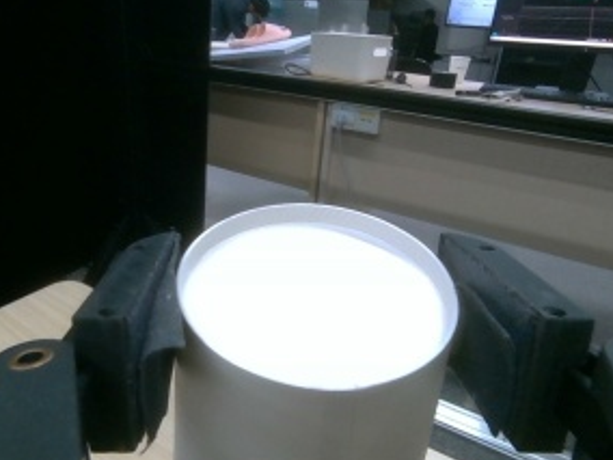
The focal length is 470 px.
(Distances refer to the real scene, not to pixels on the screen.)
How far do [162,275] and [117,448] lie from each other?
3.0cm

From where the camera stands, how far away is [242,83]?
3.915 feet

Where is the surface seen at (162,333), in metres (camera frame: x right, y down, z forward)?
(-0.023, 0.017, 0.074)

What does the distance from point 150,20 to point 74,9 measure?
0.678 ft

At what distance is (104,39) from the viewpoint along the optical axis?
104.5 cm

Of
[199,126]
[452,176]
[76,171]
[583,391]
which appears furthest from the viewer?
[452,176]

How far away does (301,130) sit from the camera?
5.525 feet

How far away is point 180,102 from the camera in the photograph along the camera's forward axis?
1250 millimetres

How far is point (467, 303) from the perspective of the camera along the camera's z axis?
91 mm

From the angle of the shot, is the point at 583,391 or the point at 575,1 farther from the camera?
the point at 575,1

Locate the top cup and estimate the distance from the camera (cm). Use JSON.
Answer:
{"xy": [316, 331], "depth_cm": 7.9}

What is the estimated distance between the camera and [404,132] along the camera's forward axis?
59.88 inches

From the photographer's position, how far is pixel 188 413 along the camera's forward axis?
8.2cm

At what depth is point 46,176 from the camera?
1.049m

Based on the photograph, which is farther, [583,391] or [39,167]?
[39,167]

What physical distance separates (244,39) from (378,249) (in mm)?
1848

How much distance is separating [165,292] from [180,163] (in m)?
1.330

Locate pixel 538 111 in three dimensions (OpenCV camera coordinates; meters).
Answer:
(0.445, -0.230, 0.948)
